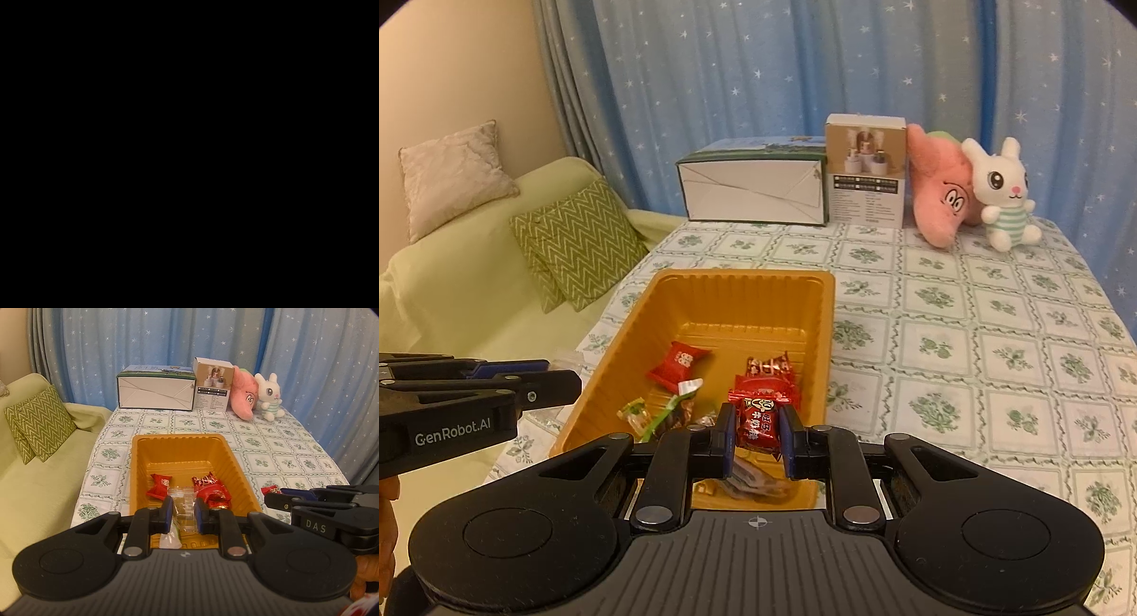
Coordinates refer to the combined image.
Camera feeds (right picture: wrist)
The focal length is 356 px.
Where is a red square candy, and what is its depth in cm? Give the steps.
Position in the image: (678, 366)
Opposite edges: (661, 386), (692, 346)
Size in the image = sqrt((692 - 661)**2 + (386 - 346)**2) = 51 px
Actual size ~ 5.5 cm
Depth = focal length * actual size / size in the image = 356 * 5.5 / 51 = 38.4 cm
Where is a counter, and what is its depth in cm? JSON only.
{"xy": [995, 332], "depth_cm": 36.7}
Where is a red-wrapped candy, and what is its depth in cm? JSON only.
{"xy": [756, 422], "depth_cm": 13.8}
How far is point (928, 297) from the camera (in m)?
0.43
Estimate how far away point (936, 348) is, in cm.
36.6
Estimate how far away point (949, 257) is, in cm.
49.2
